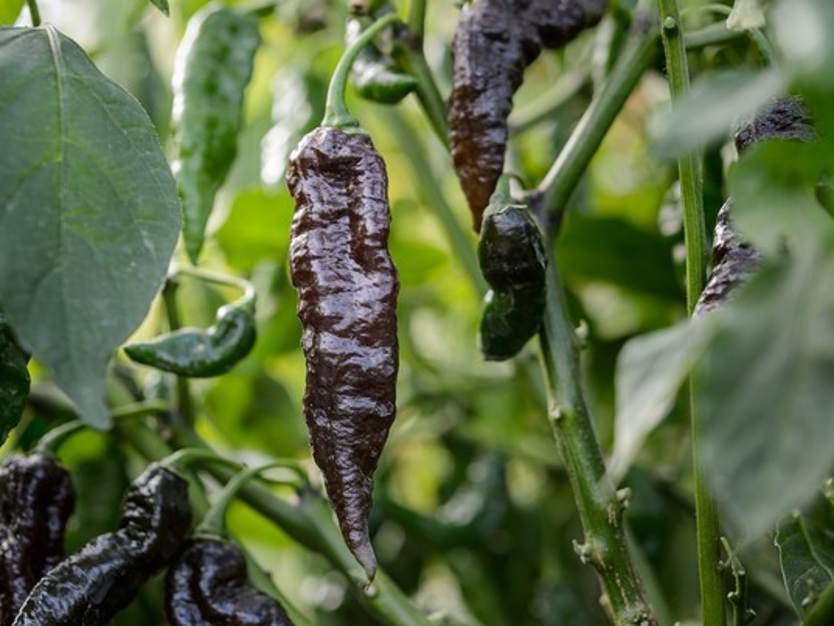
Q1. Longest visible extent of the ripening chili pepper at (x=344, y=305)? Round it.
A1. 4 inches.

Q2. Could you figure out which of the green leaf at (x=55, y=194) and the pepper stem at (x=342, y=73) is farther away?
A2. The pepper stem.

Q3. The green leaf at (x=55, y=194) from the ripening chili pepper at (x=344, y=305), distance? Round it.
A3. 2 inches.

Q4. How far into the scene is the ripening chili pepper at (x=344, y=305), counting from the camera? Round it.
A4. 13 inches.

